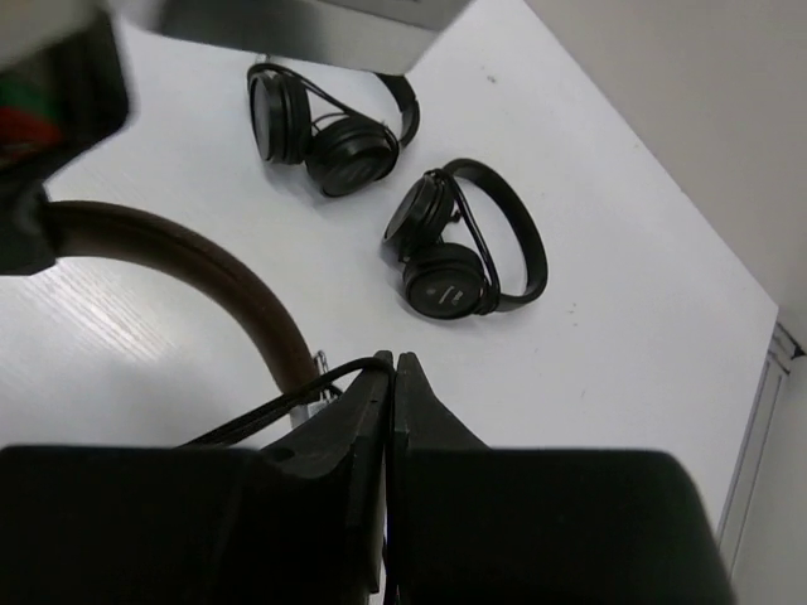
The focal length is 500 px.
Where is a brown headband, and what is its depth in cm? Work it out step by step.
Pixel: (96, 230)
Edge pixels: (56, 202), (310, 355)
Apparent span = √((310 − 56)² + (355 − 202)²) = 297 px
Physical span ≈ 8.8 cm
Depth = focal length × physical span ÷ apparent span = 500 × 8.8 ÷ 297 = 14.8 cm
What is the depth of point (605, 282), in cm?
55.5
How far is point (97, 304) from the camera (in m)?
0.33
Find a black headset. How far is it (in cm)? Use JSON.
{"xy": [354, 151], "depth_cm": 37.2}
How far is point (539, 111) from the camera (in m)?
0.57
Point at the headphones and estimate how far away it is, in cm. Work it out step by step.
Pixel: (447, 286)
Edge pixels: (436, 170), (489, 311)
Apparent span = √((489 − 436)² + (311 − 170)²) = 151 px
Physical span ≈ 12.8 cm
Depth = focal length × physical span ÷ apparent span = 500 × 12.8 ÷ 151 = 42.4 cm
